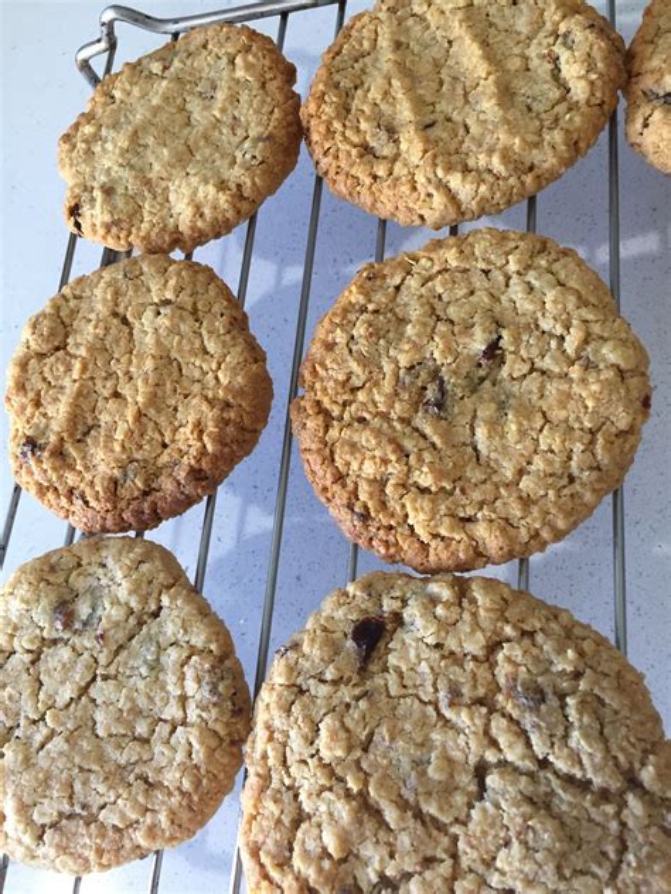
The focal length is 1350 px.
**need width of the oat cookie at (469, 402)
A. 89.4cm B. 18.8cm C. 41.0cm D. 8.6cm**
D

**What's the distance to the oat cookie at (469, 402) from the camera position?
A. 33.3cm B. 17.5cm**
A

